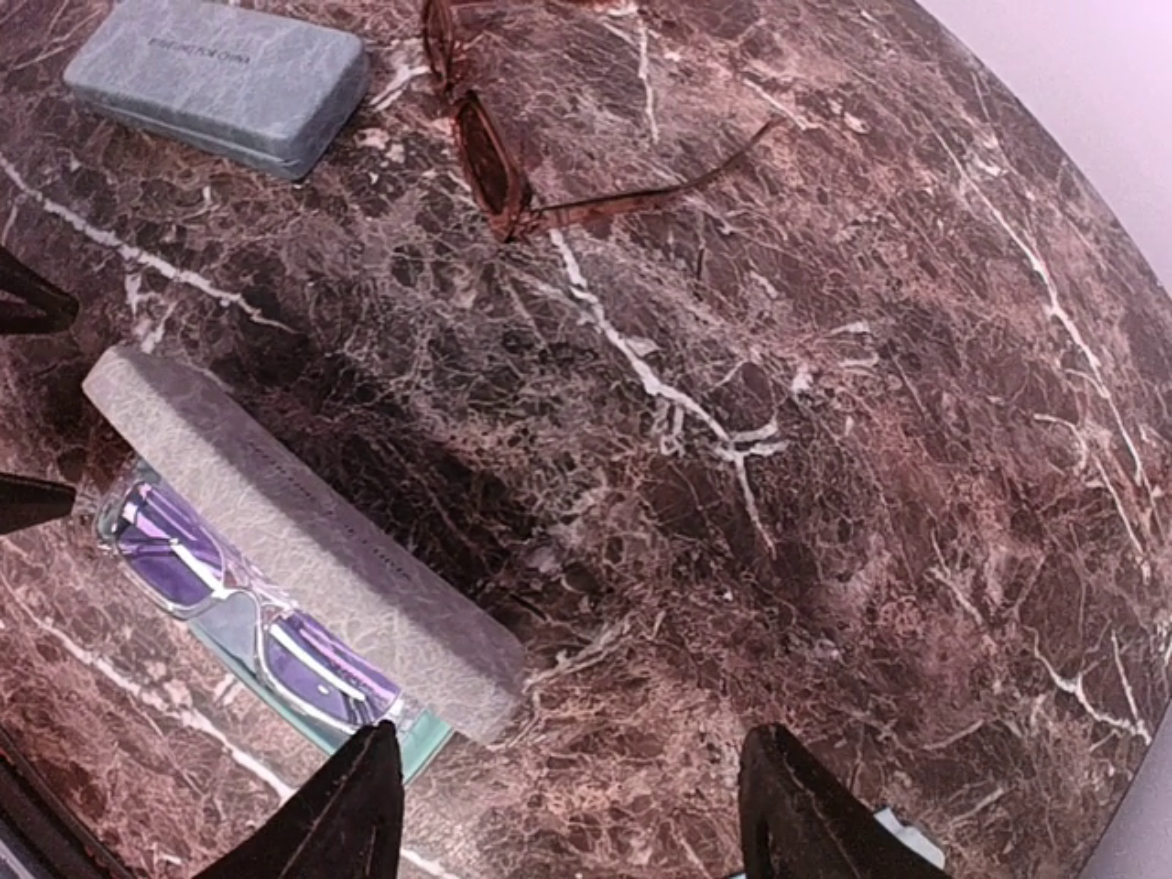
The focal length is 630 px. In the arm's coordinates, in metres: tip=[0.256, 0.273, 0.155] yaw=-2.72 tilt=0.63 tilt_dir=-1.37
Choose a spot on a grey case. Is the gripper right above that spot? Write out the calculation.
Grey case: at (389, 605)
Where the gripper would land: (524, 663)
Error right in the picture ≈ -0.037 m
Error up in the picture ≈ 0.020 m
Picture right, in the arm's axes = (cos(yaw), sin(yaw)) = (cos(-2.72), sin(-2.72)) = (-0.912, -0.409)
Picture up, in the arm's axes = (-sin(yaw), cos(yaw)) = (0.409, -0.912)
Move = error right × picture right + error up × picture up = -0.037 × (-0.912, -0.409) + 0.020 × (0.409, -0.912) = (0.042, -0.003) m
Goal = tip + move = (0.256, 0.273) + (0.042, -0.003) = (0.298, 0.270) m
Length of the move = √(0.042² + (-0.003)²) = 0.042 m
Lined up (within 0.02 m)? 0.042 ≥ 0.02, so no
